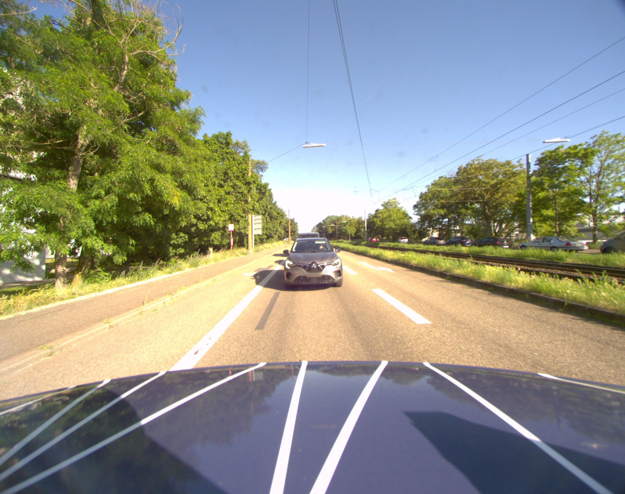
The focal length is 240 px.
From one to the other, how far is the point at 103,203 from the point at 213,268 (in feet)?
24.3

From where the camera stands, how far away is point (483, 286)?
7.06 meters

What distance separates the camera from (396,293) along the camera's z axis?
7036 mm

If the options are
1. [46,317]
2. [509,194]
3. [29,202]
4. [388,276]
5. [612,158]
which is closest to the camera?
[46,317]

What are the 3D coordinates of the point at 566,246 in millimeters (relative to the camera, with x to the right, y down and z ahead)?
(20036, -48, 19350)

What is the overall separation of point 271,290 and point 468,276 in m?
6.42

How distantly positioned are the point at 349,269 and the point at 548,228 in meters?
39.4

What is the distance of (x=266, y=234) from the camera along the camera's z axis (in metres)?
49.3

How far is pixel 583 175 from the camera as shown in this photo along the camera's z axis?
23.6m

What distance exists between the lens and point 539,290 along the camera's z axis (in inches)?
213

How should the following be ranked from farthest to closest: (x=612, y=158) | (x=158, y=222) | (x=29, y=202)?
1. (x=612, y=158)
2. (x=158, y=222)
3. (x=29, y=202)

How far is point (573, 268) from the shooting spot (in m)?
10.9

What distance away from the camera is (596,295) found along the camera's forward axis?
513 cm

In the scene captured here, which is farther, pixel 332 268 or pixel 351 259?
pixel 351 259

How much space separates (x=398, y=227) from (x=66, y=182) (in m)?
69.4

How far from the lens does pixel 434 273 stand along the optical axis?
9.45 meters

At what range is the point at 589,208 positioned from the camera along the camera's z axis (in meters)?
27.1

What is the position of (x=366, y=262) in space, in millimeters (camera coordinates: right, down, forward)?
(3465, 1014, 15438)

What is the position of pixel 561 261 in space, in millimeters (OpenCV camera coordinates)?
(12721, 734, 12537)

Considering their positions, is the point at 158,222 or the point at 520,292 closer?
the point at 520,292

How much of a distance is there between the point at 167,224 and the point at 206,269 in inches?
139

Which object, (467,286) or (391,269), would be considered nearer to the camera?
(467,286)

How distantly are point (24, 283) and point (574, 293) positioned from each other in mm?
30115
